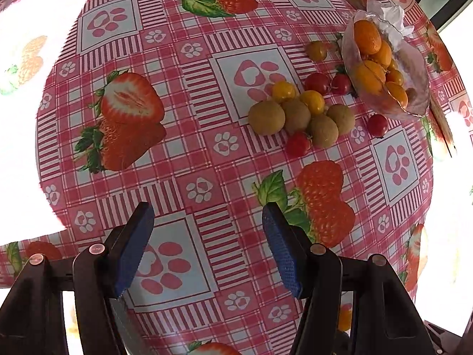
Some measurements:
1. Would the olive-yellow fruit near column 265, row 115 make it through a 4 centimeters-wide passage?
Yes
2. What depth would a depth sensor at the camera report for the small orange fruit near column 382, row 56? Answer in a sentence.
Along the camera's viewing axis, the small orange fruit near column 382, row 56 is 16.8 centimeters out.
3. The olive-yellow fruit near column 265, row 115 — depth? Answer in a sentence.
In this image, the depth of the olive-yellow fruit near column 265, row 115 is roughly 15.1 centimeters.
